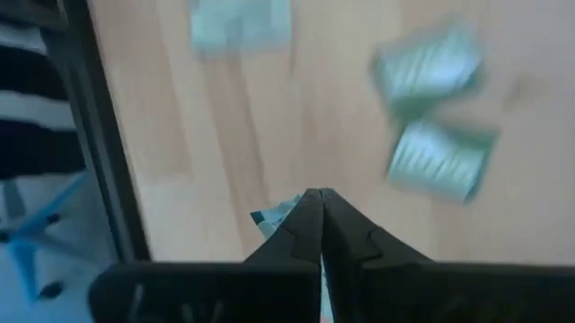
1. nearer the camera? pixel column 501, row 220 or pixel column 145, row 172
Pixel column 501, row 220.
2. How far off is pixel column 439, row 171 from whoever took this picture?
161 millimetres.
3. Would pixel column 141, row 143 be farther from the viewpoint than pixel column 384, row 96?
Yep.
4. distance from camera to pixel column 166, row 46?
182 millimetres.
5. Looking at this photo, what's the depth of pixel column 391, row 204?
172 millimetres.
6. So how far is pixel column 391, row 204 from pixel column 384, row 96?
62 millimetres.
